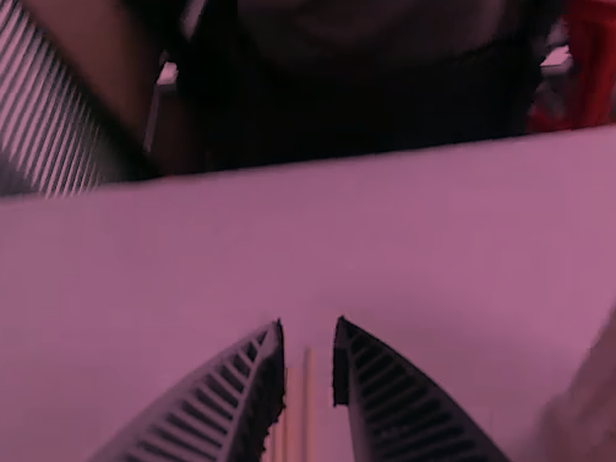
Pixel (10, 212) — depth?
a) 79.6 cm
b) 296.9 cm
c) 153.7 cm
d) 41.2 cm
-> d) 41.2 cm
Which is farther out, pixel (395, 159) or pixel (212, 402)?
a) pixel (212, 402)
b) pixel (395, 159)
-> b) pixel (395, 159)
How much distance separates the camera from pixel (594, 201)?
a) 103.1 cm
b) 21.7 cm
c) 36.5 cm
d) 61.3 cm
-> c) 36.5 cm
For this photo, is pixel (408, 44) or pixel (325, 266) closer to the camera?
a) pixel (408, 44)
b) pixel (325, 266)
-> b) pixel (325, 266)
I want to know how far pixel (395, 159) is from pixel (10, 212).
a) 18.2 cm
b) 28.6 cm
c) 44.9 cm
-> b) 28.6 cm
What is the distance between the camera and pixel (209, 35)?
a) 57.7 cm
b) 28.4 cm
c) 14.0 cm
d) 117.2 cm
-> a) 57.7 cm
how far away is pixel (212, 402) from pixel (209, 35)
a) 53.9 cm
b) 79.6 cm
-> a) 53.9 cm
